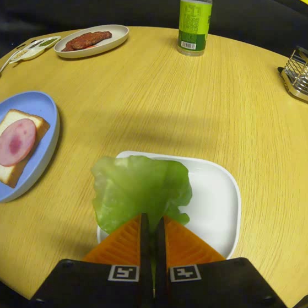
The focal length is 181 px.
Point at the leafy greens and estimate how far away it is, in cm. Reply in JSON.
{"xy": [136, 190], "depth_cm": 15.5}
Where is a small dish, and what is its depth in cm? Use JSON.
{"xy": [35, 48], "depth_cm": 38.8}
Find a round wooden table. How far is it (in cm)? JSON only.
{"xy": [183, 107], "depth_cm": 26.1}
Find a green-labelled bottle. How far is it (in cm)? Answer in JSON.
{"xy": [194, 17], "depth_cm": 24.3}
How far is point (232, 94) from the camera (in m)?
0.281
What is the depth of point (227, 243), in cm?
16.0
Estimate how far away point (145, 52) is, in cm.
35.3
